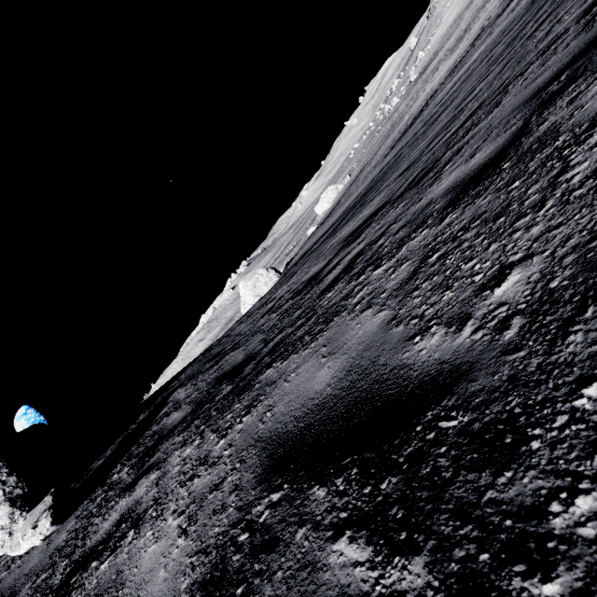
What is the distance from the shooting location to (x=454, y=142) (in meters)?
4.82

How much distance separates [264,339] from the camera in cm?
551

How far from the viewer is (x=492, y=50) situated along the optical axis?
41.5ft

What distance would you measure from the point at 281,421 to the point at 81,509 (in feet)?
17.8

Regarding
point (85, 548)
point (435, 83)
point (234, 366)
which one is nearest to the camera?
point (85, 548)

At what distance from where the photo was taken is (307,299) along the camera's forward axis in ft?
16.4

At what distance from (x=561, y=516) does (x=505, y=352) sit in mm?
501

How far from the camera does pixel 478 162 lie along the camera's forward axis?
2.87 metres

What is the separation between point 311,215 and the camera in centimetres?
7819

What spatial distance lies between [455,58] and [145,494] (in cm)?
4513

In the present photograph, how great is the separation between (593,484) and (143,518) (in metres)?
3.20

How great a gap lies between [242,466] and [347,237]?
5799mm

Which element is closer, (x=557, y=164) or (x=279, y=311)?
(x=557, y=164)

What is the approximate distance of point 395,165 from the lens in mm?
11570

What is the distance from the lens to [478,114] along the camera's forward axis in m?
4.95

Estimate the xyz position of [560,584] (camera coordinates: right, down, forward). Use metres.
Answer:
(0.45, 0.49, 0.51)

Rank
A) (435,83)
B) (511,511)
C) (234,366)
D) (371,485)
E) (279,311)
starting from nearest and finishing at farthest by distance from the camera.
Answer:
(511,511) → (371,485) → (234,366) → (279,311) → (435,83)

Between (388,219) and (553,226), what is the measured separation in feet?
10.9

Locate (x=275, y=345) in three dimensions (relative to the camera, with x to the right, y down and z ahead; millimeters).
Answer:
(-315, 649, 4113)

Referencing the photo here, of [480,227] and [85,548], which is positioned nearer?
[480,227]

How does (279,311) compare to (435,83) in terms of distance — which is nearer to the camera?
(279,311)

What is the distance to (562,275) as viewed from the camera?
103 centimetres

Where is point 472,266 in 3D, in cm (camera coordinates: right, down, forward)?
(91, -17, 156)
